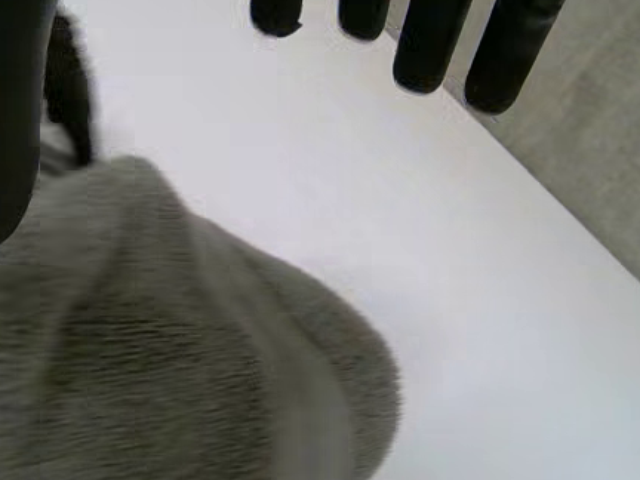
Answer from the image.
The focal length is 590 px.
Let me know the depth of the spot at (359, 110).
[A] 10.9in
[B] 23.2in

B

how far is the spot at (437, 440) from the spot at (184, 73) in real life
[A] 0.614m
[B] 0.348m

B

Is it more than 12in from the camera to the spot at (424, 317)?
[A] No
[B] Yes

B

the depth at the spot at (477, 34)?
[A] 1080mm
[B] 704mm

B

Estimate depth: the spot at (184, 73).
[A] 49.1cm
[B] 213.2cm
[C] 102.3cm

A

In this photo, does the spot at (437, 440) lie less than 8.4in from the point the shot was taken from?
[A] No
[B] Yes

A

